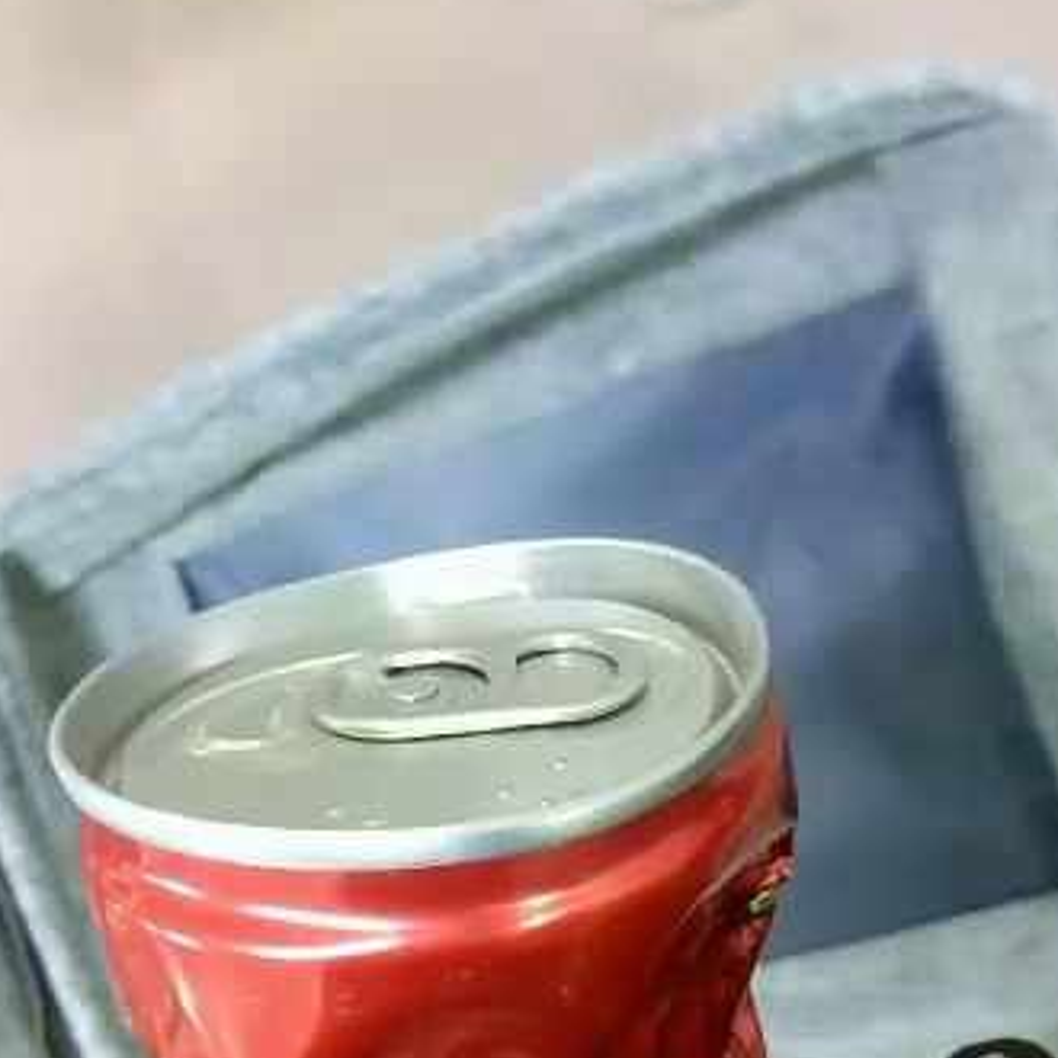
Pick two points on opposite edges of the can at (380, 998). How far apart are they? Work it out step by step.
True span ≈ 6.4 cm
Edge pixels: (145, 1041), (767, 930)
Span in pixels = √((767 − 145)² + (1041 − 930)²) = 632 px
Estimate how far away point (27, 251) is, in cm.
31.5
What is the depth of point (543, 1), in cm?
25.6
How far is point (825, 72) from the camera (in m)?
0.24
